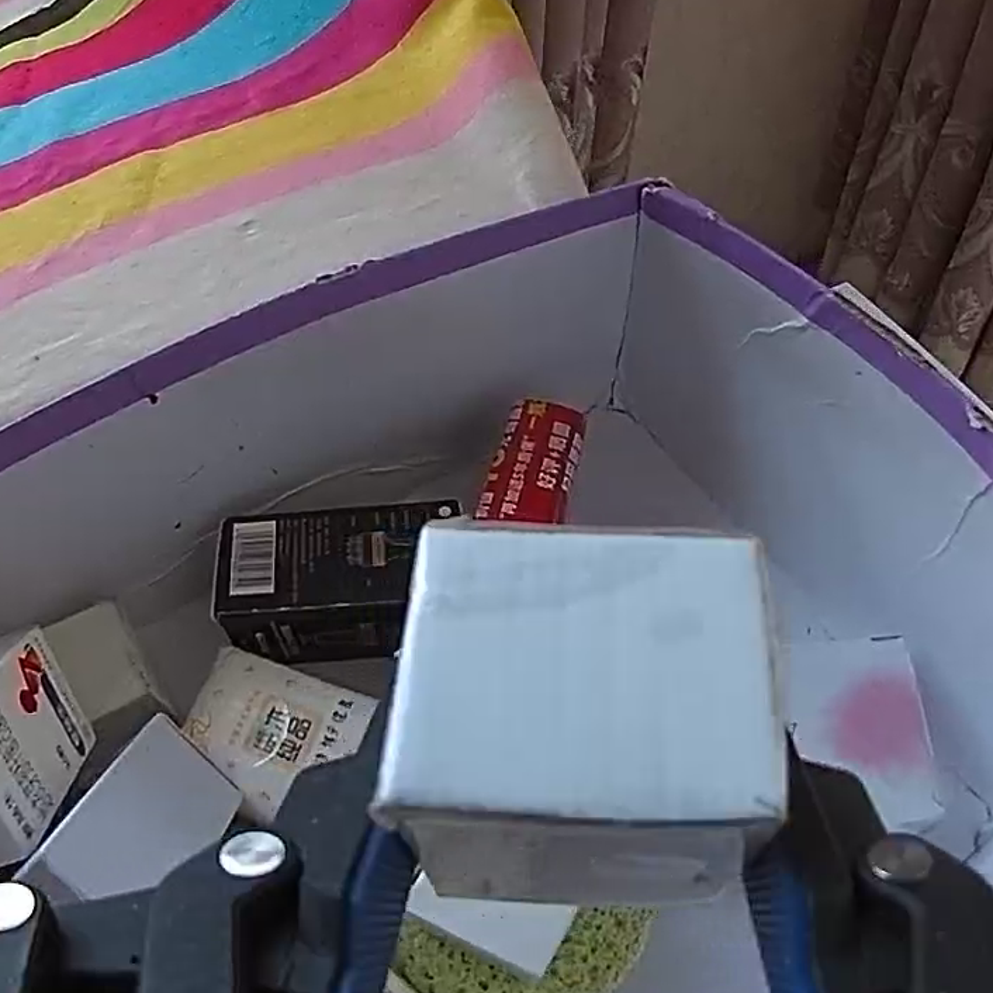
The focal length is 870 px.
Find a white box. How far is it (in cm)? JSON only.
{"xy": [587, 736], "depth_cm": 7.8}
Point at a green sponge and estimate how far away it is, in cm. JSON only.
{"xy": [604, 945], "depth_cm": 22.2}
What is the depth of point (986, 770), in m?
0.260
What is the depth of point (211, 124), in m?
0.314
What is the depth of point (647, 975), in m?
0.228
